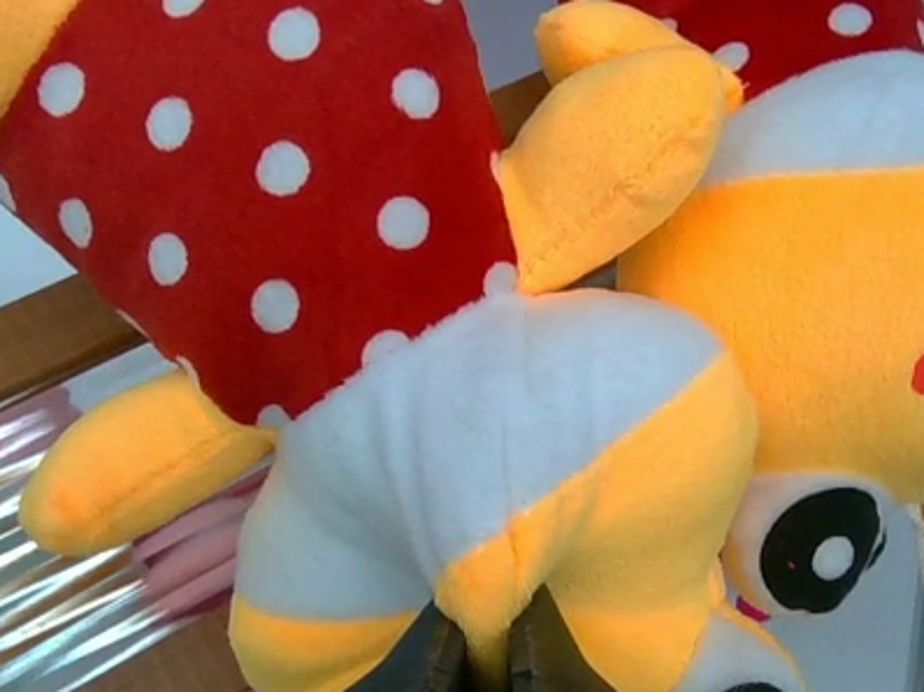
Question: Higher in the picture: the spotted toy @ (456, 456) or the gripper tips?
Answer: The spotted toy @ (456, 456).

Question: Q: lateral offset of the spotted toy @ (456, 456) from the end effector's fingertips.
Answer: Left by 0.005 m.

